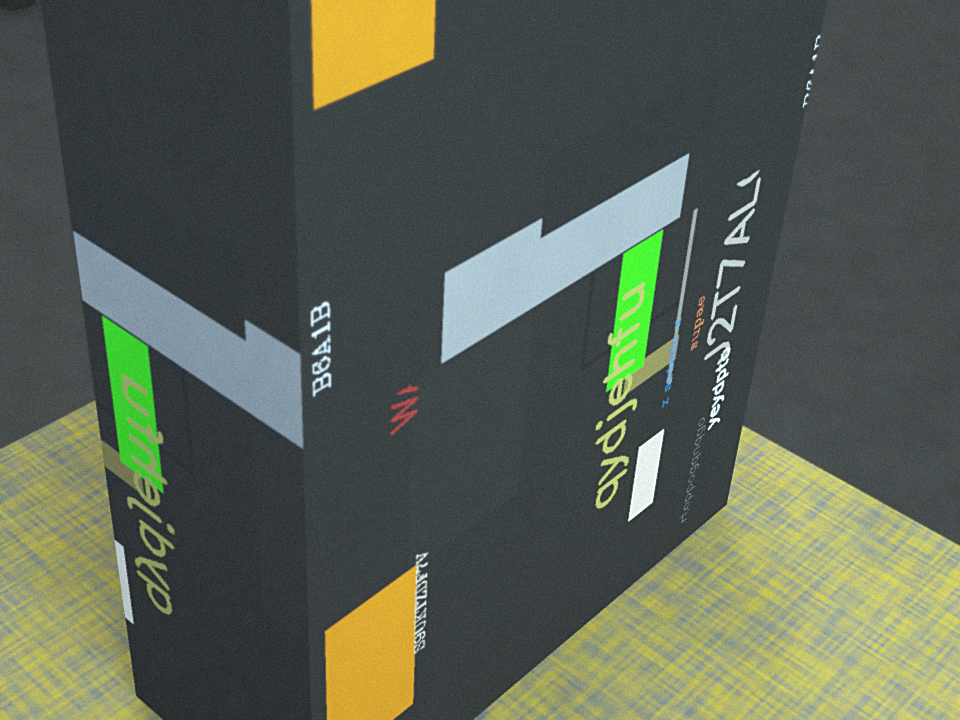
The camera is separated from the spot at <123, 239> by 0.249 m.
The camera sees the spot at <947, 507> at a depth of 1.682 m.
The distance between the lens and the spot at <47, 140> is 2.260 m.
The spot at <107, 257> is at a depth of 0.255 m.
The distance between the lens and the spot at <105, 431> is 0.285 m.
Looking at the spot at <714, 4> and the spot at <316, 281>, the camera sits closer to the spot at <316, 281>.
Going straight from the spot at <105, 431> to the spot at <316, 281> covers 0.083 m.
